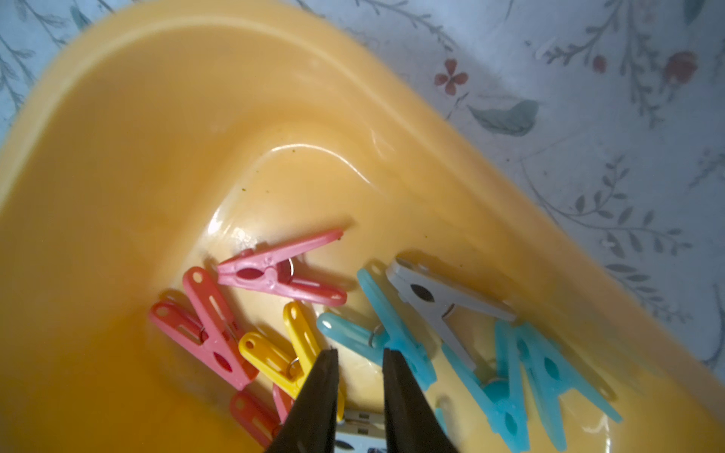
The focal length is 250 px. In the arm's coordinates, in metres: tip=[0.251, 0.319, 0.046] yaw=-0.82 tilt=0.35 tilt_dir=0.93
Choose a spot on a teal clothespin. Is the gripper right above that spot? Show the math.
Teal clothespin: pixel (392, 333)
Spot straight below the gripper: (363, 336)
Gap right in the image ~ 0.013 m
Gap up in the image ~ 0.004 m
Image right, in the arm's axes = (cos(yaw), sin(yaw)) = (cos(-0.82), sin(-0.82)) = (0.682, -0.731)
Image up, in the arm's axes = (-sin(yaw), cos(yaw)) = (0.731, 0.682)
Move = gap right * image right + gap up * image up = 0.013 * (0.682, -0.731) + 0.004 * (0.731, 0.682) = (0.012, -0.007) m
Goal = tip + move = (0.251, 0.319) + (0.012, -0.007) = (0.263, 0.312) m
Distance to move = sqrt(0.012**2 + (-0.007)**2) = 0.014 m
Lined up (within 0.02 m)? 0.014 < 0.02, so yes
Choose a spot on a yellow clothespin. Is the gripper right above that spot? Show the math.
Yellow clothespin: pixel (307, 344)
Spot straight below the gripper: (363, 336)
Gap right in the image ~ -0.025 m
Gap up in the image ~ -0.003 m
Image right, in the arm's axes = (cos(yaw), sin(yaw)) = (cos(-0.82), sin(-0.82)) = (0.682, -0.731)
Image up, in the arm's axes = (-sin(yaw), cos(yaw)) = (0.731, 0.682)
Move = gap right * image right + gap up * image up = -0.025 * (0.682, -0.731) + (-0.003) * (0.731, 0.682) = (-0.019, 0.016) m
Goal = tip + move = (0.251, 0.319) + (-0.019, 0.016) = (0.232, 0.335) m
Distance to move = sqrt((-0.019)**2 + 0.016**2) = 0.025 m
Lined up (within 0.02 m)? 0.025 >= 0.02, so no
